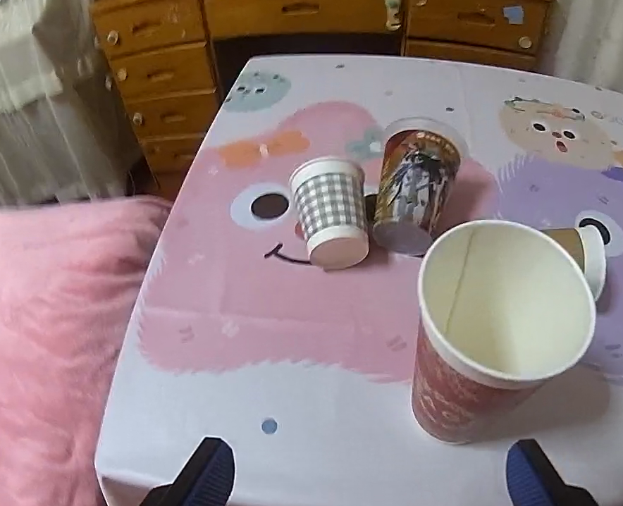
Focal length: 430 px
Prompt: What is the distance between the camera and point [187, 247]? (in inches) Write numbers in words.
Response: eighteen inches

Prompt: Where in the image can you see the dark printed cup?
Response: [414, 189]

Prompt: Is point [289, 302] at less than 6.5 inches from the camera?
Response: no

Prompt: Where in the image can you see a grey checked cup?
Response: [328, 214]

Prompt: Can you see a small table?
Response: yes

